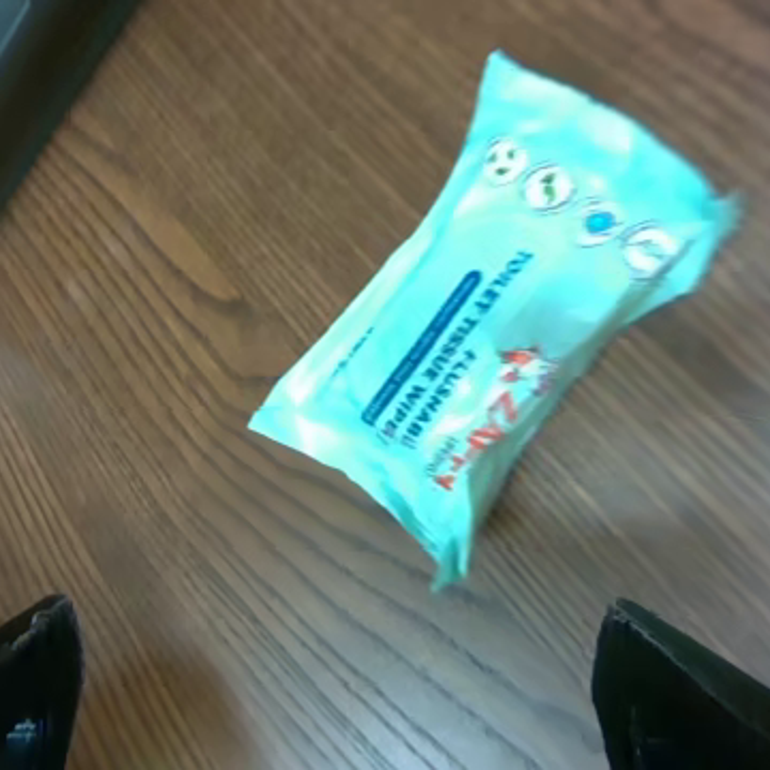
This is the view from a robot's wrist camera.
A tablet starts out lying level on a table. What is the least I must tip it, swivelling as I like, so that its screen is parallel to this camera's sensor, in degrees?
25
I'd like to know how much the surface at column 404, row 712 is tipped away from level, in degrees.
0
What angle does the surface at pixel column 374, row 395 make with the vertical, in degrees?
84
